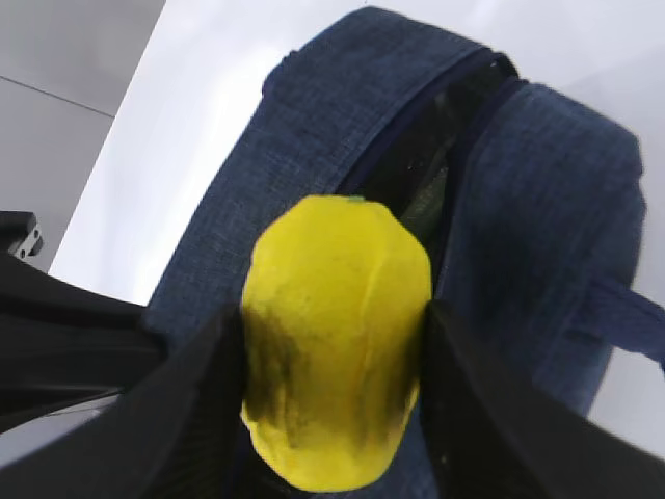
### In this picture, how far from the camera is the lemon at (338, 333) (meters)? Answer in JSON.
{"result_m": 0.101}

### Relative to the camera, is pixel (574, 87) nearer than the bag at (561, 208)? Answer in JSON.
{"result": false}

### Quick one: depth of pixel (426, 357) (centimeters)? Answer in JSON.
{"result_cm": 10.7}

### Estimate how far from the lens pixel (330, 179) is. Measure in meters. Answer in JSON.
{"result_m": 0.155}

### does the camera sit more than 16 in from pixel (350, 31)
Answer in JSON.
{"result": false}

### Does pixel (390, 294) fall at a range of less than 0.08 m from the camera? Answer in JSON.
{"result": false}

